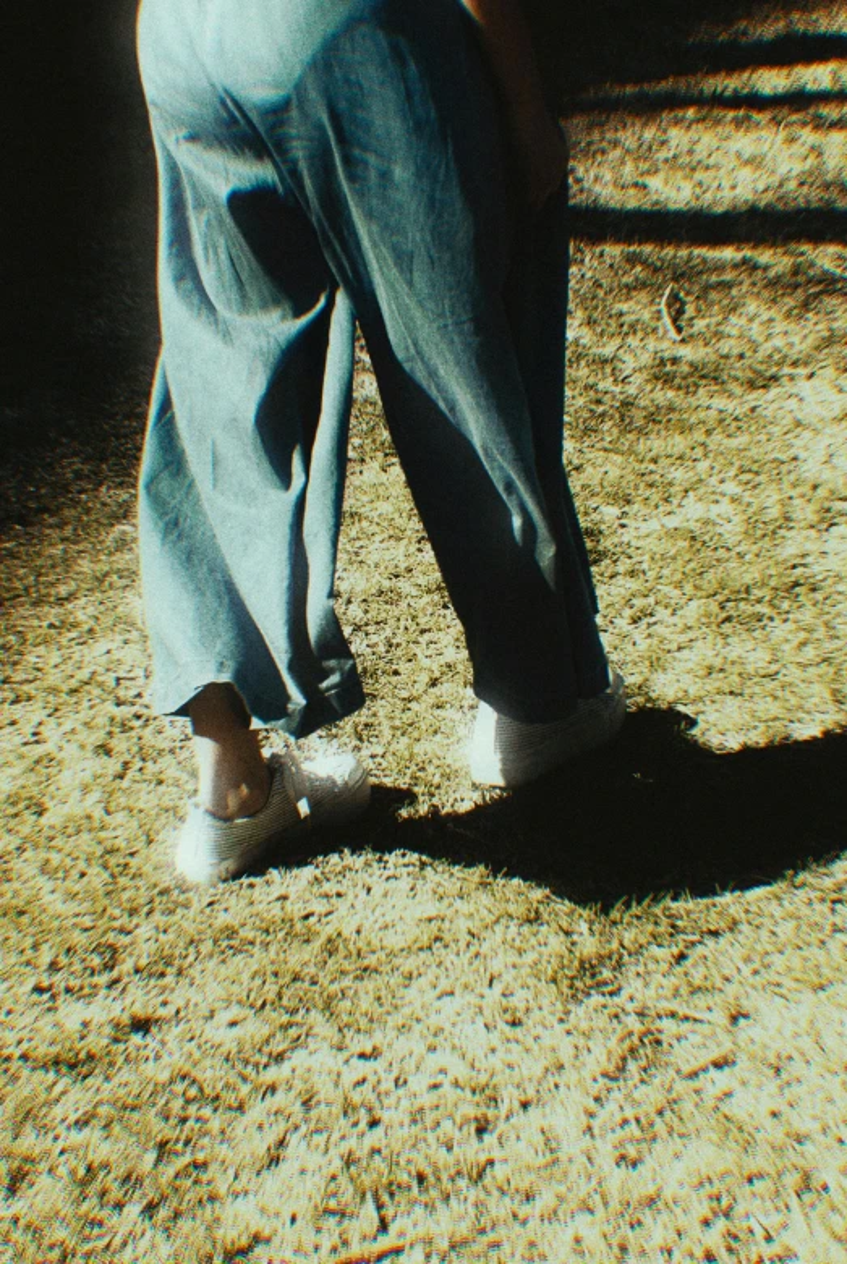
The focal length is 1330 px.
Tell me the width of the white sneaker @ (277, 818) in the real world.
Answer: 0.3 ft
